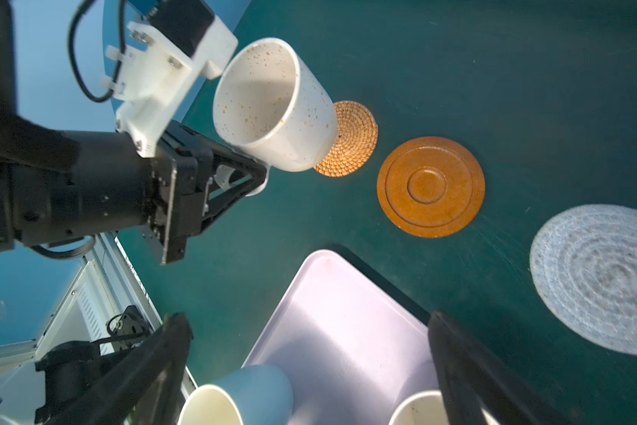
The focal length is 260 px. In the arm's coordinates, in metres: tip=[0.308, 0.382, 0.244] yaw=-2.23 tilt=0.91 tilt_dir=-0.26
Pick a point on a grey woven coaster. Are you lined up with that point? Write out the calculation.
Grey woven coaster: pixel (601, 246)
Where the gripper would land if lowered straight down: (392, 294)
Gap right in the picture ≈ 0.178 m
Gap up in the picture ≈ 0.038 m
Picture right, in the arm's axes = (cos(yaw), sin(yaw)) = (cos(-2.23), sin(-2.23)) = (-0.612, -0.790)
Picture up, in the arm's axes = (-sin(yaw), cos(yaw)) = (0.790, -0.612)
Move = gap right · picture right + gap up · picture up = 0.178 · (-0.612, -0.790) + 0.038 · (0.790, -0.612) = (-0.079, -0.164) m
New position = tip + move = (0.308, 0.382) + (-0.079, -0.164) = (0.229, 0.218) m
Distance to move = √((-0.079)² + (-0.164)²) = 0.182 m
Lined up (within 0.02 m)? 0.182 ≥ 0.02, so no
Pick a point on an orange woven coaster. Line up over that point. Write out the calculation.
Orange woven coaster: pixel (355, 141)
Where the gripper would land if lowered straight down: (392, 294)
Gap right in the picture ≈ -0.025 m
Gap up in the picture ≈ 0.181 m
Picture right, in the arm's axes = (cos(yaw), sin(yaw)) = (cos(-2.23), sin(-2.23)) = (-0.612, -0.790)
Picture up, in the arm's axes = (-sin(yaw), cos(yaw)) = (0.790, -0.612)
Move = gap right · picture right + gap up · picture up = -0.025 · (-0.612, -0.790) + 0.181 · (0.790, -0.612) = (0.158, -0.091) m
New position = tip + move = (0.308, 0.382) + (0.158, -0.091) = (0.466, 0.291) m
Distance to move = √(0.158² + (-0.091)²) = 0.182 m
Lined up before moving (within 0.02 m)? 0.182 ≥ 0.02, so no
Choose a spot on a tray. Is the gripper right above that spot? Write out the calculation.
Tray: pixel (348, 344)
Where the gripper would land if lowered straight down: (392, 294)
Gap right in the picture ≈ -0.054 m
Gap up in the picture ≈ -0.049 m
Picture right, in the arm's axes = (cos(yaw), sin(yaw)) = (cos(-2.23), sin(-2.23)) = (-0.612, -0.790)
Picture up, in the arm's axes = (-sin(yaw), cos(yaw)) = (0.790, -0.612)
Move = gap right · picture right + gap up · picture up = -0.054 · (-0.612, -0.790) + (-0.049) · (0.790, -0.612) = (-0.006, 0.073) m
New position = tip + move = (0.308, 0.382) + (-0.006, 0.073) = (0.302, 0.455) m
Distance to move = √((-0.006)² + 0.073²) = 0.073 m
Lined up (within 0.02 m)? 0.073 ≥ 0.02, so no
